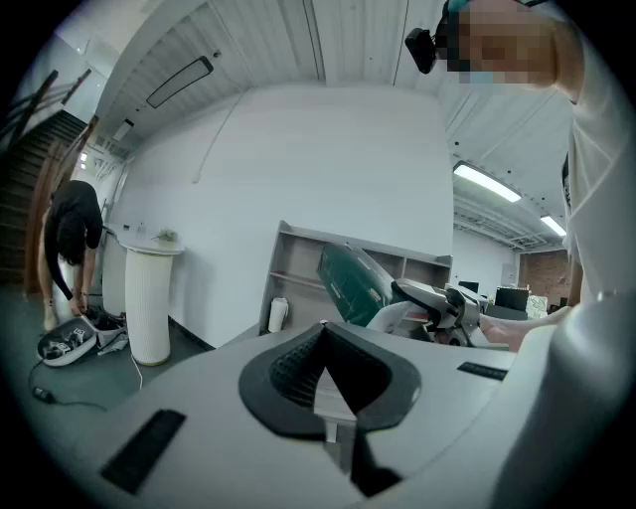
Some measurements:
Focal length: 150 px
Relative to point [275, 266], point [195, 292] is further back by 5.7 inches.
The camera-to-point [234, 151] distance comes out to 38.4 inches.
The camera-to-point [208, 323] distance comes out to 34.6 inches.
